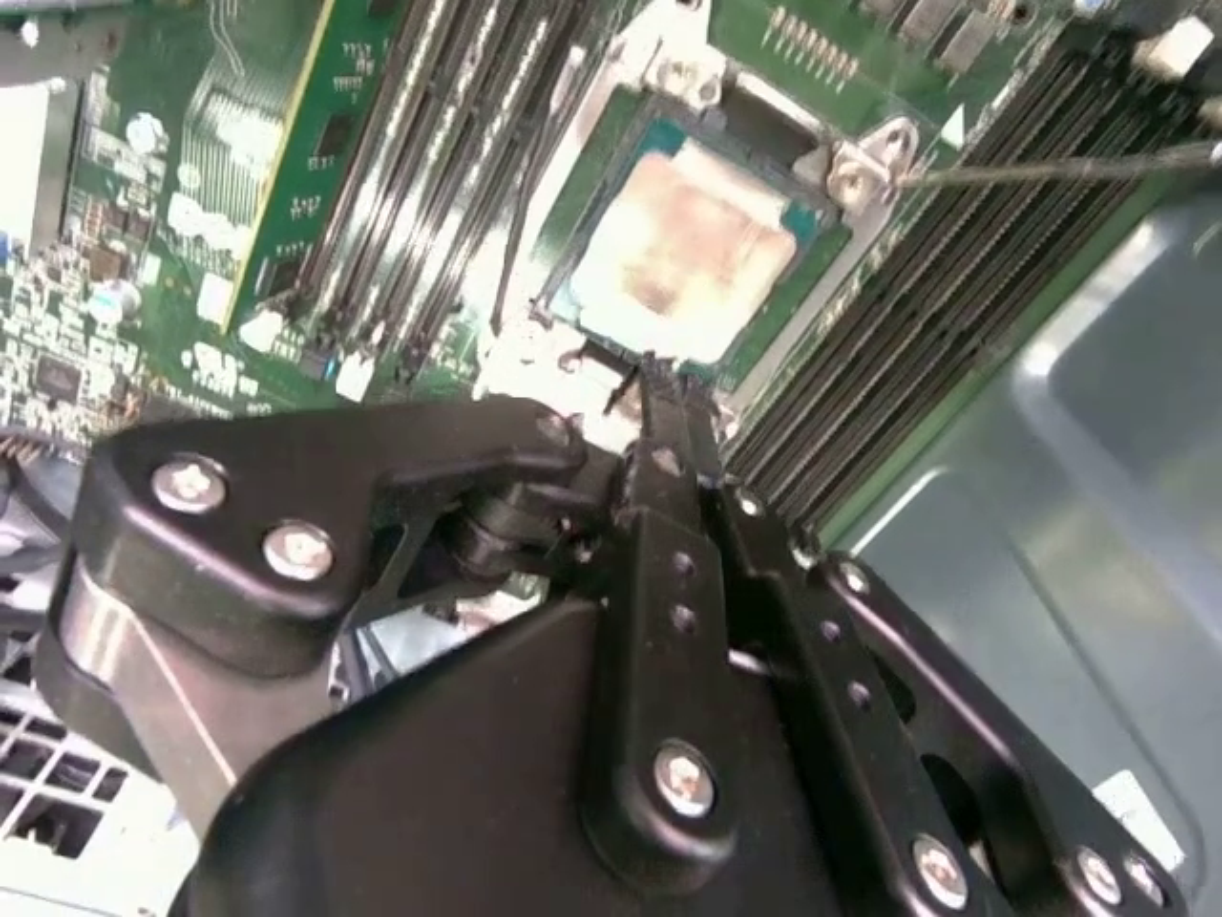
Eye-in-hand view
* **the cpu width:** 4.3 centimetres.
